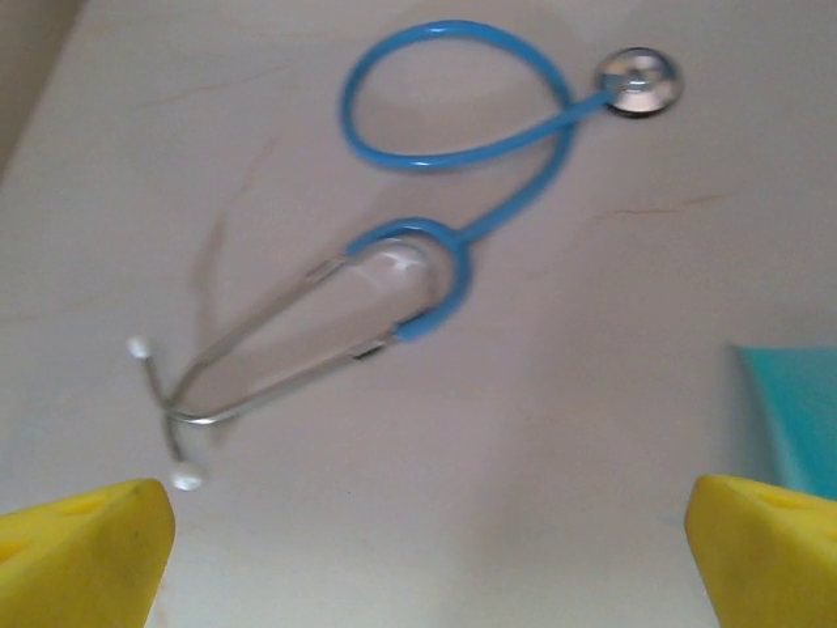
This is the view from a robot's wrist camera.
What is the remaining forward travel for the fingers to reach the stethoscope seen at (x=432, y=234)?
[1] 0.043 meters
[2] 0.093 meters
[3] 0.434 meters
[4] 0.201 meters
[4] 0.201 meters
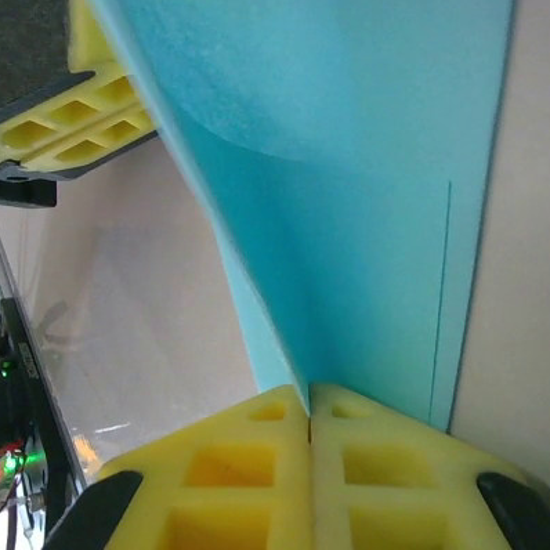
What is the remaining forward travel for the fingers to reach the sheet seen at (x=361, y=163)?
0.016 meters.
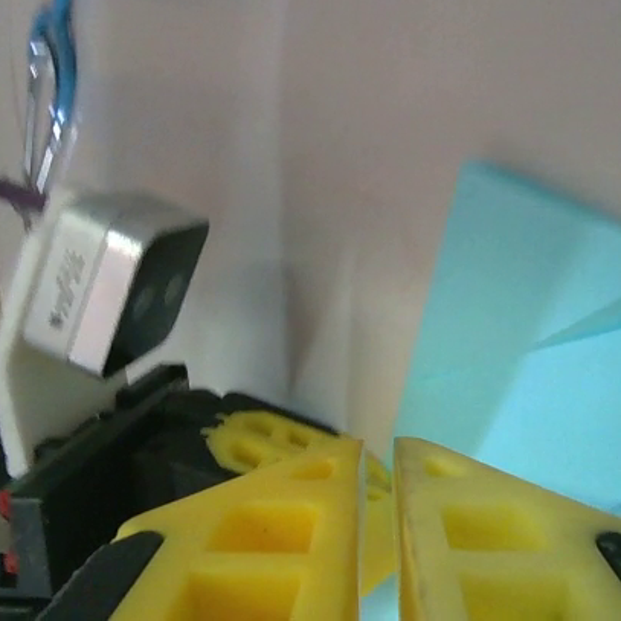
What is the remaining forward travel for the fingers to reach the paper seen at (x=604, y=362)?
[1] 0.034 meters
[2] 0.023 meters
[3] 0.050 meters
[1] 0.034 meters
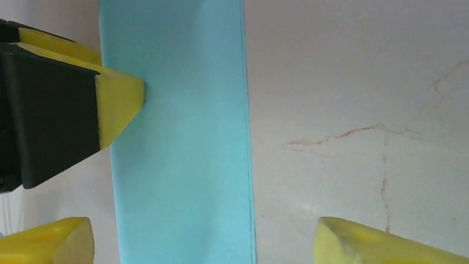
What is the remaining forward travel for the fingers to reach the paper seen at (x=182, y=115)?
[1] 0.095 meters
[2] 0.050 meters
[1] 0.095 meters
